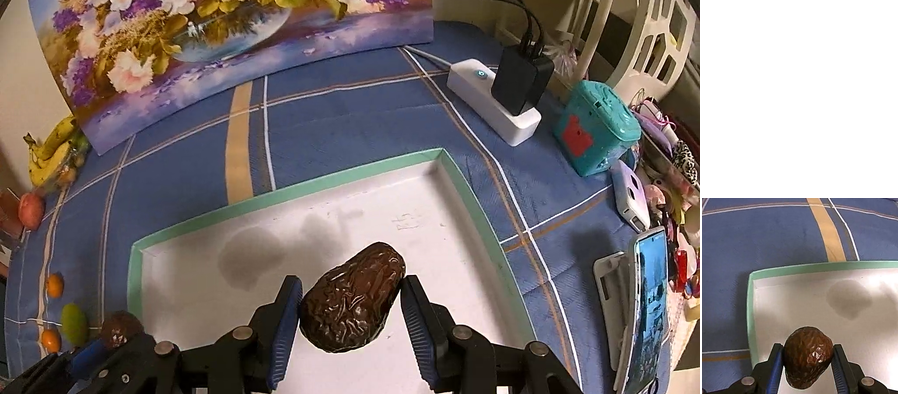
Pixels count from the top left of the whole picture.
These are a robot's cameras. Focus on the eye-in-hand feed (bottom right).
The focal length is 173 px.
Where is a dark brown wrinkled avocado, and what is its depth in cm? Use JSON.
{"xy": [807, 364], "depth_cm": 9.5}
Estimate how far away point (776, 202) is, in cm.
26.1
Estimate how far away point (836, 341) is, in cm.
18.0
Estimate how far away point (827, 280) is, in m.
0.207
